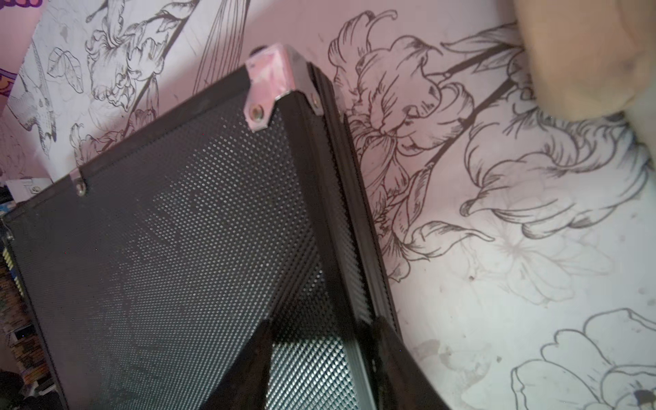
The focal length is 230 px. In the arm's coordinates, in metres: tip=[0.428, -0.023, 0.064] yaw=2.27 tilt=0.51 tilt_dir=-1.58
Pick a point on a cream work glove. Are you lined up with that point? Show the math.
Cream work glove: pixel (585, 53)
Where the gripper would land: (323, 332)
Offset right in the picture: about 0.084 m
Offset up in the picture: about 0.102 m
Picture right, in the arm's axes = (cos(yaw), sin(yaw)) = (cos(2.27), sin(2.27)) = (-0.644, 0.765)
Picture up, in the arm's axes = (-sin(yaw), cos(yaw)) = (-0.765, -0.644)
Move = offset right * picture right + offset up * picture up = 0.084 * (-0.644, 0.765) + 0.102 * (-0.765, -0.644) = (-0.132, -0.001) m
New position = tip + move = (0.428, -0.023) + (-0.132, -0.001) = (0.296, -0.024) m
Length of the move = sqrt((-0.132)^2 + (-0.001)^2) = 0.132 m
Lined up (within 0.02 m)? 0.132 >= 0.02, so no
